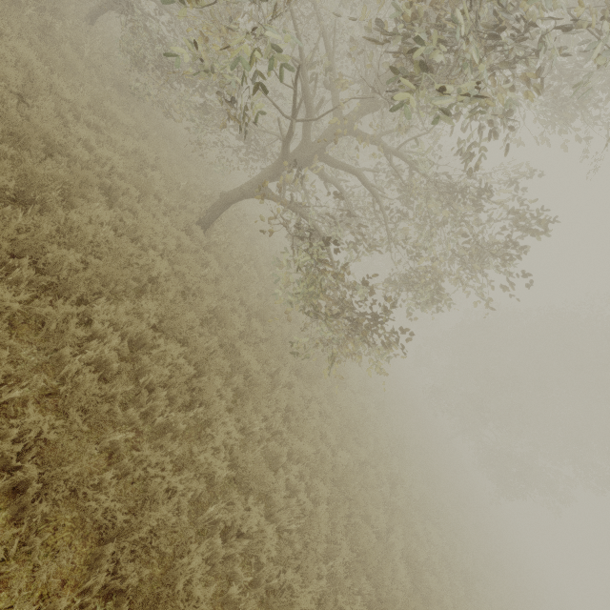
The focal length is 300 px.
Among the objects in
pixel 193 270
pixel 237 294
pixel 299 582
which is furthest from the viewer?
pixel 237 294

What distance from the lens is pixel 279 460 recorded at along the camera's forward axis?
648cm

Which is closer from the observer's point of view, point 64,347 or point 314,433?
point 64,347

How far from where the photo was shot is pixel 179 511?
3967 mm

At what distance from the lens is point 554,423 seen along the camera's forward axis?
25453mm

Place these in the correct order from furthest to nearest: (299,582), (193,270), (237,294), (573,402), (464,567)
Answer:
1. (573,402)
2. (464,567)
3. (237,294)
4. (193,270)
5. (299,582)

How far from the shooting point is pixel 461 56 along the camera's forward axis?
13.6 ft

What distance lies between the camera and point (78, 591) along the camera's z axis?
2977 mm

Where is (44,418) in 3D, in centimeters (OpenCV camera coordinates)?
(-279, 122, 326)

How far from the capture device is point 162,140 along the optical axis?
33.0ft

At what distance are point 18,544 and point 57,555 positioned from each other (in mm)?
368

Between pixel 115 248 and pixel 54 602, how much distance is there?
4.83 meters

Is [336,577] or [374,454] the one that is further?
[374,454]

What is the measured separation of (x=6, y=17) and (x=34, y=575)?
11008mm

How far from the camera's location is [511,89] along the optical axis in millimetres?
4504

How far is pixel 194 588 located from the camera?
11.5 ft

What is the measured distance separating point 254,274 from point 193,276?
328 centimetres

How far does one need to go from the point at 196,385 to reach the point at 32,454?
2544 mm

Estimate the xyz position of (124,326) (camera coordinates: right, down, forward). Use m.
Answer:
(-2.88, 0.34, 4.87)

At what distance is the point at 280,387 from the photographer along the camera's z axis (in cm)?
805

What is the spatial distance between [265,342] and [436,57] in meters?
7.12

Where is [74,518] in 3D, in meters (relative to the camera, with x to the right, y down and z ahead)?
(-2.50, 2.31, 3.31)

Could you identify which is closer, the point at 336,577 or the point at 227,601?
the point at 227,601
